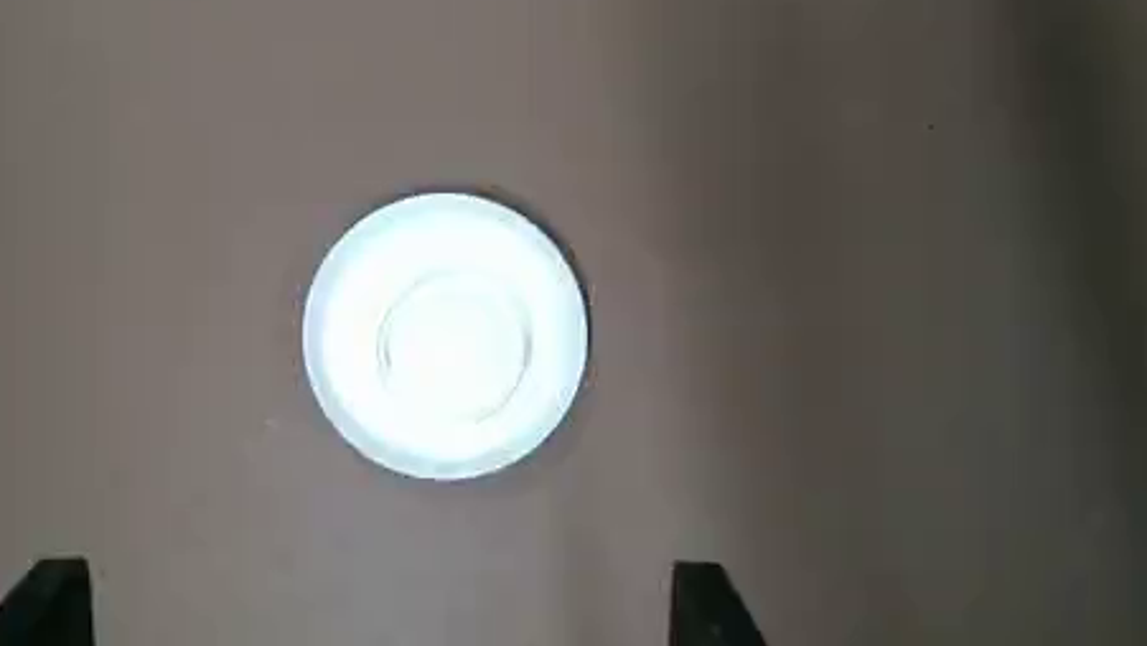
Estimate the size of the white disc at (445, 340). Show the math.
Real size ≈ 18.7 cm
Edge pixels: (445, 194), (445, 479)
Size in pixels = 479 - 194 = 285 px
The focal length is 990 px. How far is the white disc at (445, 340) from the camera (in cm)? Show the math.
Depth = focal length · real size / size in pixels = 990 · 18.7 / 285 = 65.0 cm
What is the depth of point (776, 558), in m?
0.63
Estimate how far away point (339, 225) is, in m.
0.67
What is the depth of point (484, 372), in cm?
65.3
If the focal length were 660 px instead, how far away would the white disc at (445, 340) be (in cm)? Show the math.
Depth = focal length · real size / size in pixels = 660 · 18.7 / 285 = 43.3 cm
